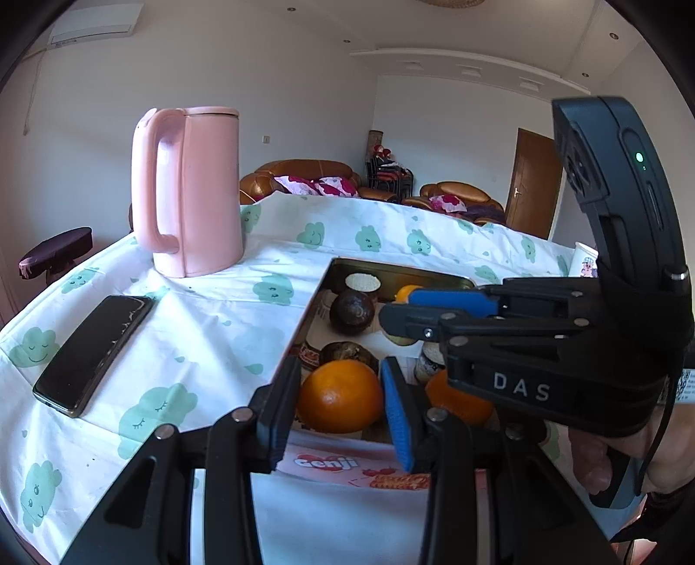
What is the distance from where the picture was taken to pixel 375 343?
0.221 m

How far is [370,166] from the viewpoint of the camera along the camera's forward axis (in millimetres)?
3995

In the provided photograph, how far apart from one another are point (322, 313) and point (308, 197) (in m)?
0.297

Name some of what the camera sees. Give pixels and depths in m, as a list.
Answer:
- metal tray [303,321]: 0.170 m
- orange [340,396]: 0.100 m

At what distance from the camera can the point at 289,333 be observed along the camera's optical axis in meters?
0.222

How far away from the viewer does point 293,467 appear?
0.109 m

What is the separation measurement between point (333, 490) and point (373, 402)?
0.058 m

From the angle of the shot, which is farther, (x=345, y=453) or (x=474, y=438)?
(x=345, y=453)

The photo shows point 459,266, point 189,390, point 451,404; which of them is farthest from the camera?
point 459,266

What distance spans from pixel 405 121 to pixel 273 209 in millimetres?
4642

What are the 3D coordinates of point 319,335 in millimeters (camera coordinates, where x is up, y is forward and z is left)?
(-31, 215, 16)

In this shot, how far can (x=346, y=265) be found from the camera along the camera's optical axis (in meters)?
0.269

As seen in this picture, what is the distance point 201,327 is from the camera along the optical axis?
20.7cm

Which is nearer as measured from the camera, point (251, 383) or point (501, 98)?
point (251, 383)

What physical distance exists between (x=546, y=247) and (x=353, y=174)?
11.853 ft

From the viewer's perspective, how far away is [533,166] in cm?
302.3

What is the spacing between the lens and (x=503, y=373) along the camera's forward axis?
0.067 m

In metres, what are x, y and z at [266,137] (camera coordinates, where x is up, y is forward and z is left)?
(1.768, 2.488, 0.821)
